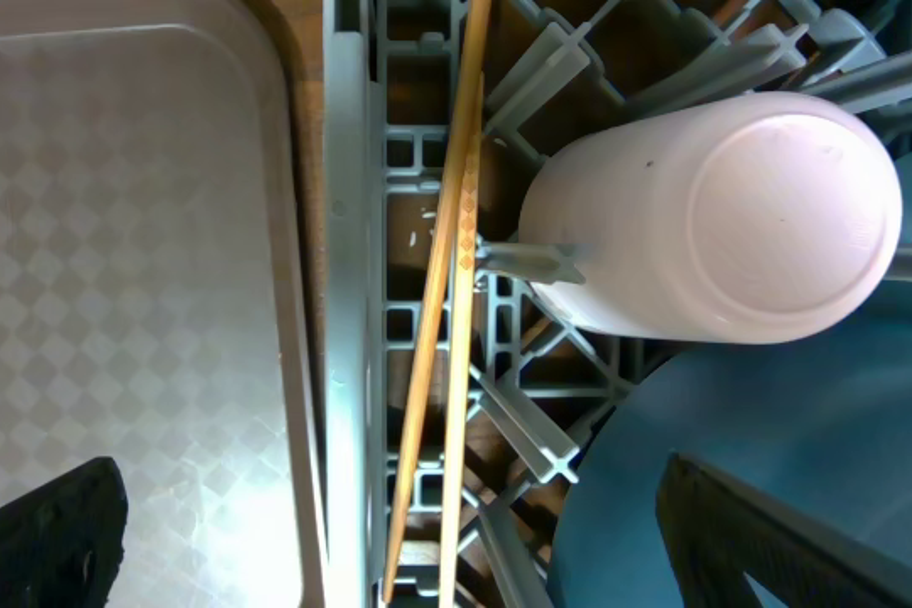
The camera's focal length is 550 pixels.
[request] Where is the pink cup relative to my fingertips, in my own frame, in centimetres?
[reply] The pink cup is 7.5 cm right, 3.9 cm up and 4.5 cm forward.
